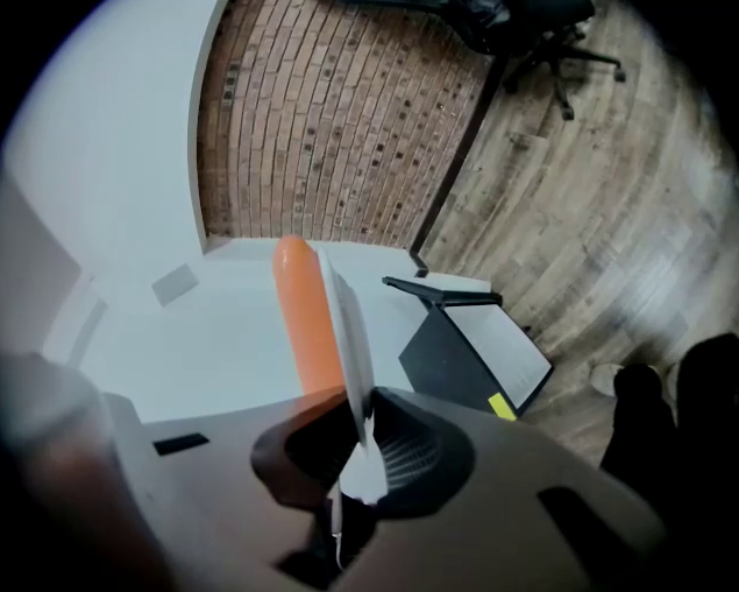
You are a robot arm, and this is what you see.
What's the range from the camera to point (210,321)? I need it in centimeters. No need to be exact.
62 centimeters.
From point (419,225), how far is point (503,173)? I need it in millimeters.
612 millimeters.
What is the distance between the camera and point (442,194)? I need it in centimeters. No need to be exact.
101 centimeters.
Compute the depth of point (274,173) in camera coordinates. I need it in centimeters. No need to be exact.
67 centimeters.
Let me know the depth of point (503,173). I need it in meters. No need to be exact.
0.66 meters.
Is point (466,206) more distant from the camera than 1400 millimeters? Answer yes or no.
No.
